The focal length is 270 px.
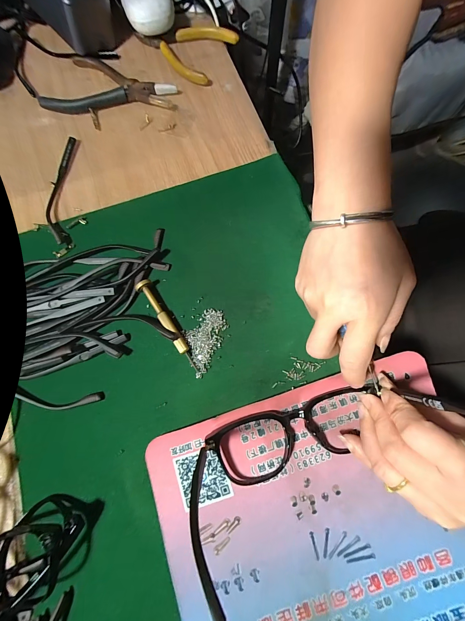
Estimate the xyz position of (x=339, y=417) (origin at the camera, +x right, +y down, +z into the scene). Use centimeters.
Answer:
(8.8, 8.8, 21.8)

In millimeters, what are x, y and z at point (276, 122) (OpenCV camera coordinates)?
(204, -882, 1244)

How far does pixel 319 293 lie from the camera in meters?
0.184

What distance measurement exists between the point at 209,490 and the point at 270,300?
0.164 m

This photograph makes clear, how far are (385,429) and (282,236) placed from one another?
0.181 metres

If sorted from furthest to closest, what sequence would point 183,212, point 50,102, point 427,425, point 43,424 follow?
point 50,102
point 183,212
point 43,424
point 427,425

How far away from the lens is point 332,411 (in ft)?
0.719

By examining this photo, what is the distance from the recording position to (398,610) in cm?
18.4

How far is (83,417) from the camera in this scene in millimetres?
226

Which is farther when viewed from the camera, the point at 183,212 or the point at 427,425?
the point at 183,212

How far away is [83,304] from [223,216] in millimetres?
157

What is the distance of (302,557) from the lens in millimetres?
195

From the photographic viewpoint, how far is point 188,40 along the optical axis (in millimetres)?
333

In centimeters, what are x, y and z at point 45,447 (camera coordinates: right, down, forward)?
(-15.6, 11.4, 22.2)

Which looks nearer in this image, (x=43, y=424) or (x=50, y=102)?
(x=43, y=424)

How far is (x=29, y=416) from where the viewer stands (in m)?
0.226

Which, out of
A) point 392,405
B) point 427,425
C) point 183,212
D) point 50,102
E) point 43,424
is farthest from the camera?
point 50,102

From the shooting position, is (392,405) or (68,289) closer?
(392,405)

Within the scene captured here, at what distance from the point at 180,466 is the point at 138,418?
5.2cm

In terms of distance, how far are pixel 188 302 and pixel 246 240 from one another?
83 mm

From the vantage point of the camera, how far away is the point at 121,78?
0.314m

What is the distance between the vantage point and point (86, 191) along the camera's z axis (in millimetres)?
284

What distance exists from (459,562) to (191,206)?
362mm
